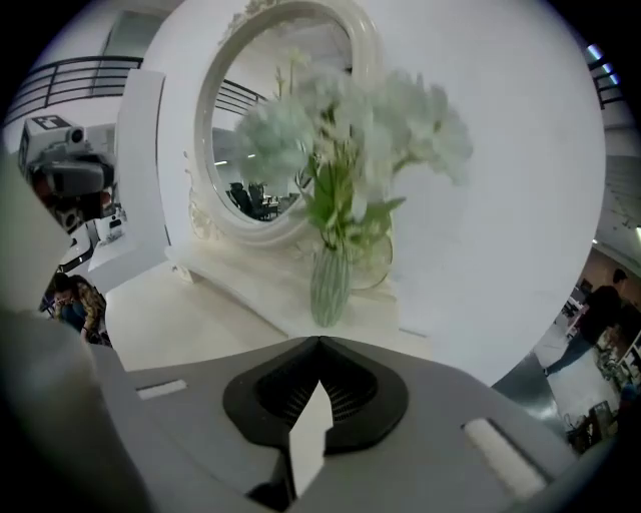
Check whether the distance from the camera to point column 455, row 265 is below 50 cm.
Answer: yes
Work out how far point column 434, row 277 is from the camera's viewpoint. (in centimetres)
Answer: 26.5 cm
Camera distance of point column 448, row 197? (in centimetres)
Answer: 20.7 cm
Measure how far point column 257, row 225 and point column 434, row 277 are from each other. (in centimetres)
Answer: 44.1 cm
